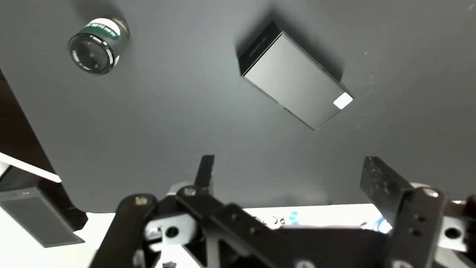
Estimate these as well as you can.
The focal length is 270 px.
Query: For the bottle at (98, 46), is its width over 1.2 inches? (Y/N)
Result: Y
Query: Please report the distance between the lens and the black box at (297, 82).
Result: Close to 19.4 inches.
